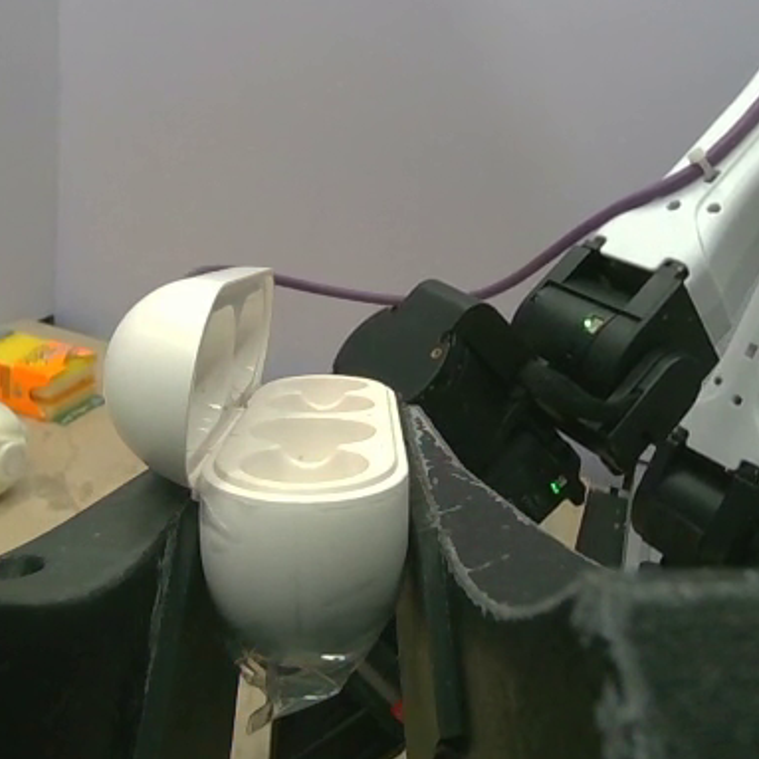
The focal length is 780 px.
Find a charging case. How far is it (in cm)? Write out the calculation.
Location: (290, 462)
Edges: (181, 281), (379, 631)
Size in pixels = sqrt((379 - 181)^2 + (631 - 281)^2) = 402 px
Real size: about 5.3 cm
Depth = focal length * real size / size in pixels = 780 * 5.3 / 402 = 10.3 cm
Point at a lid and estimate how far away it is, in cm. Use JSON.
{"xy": [185, 355], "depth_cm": 9.7}
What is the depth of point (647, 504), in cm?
45.9
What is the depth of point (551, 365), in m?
0.35
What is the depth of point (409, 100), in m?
0.78
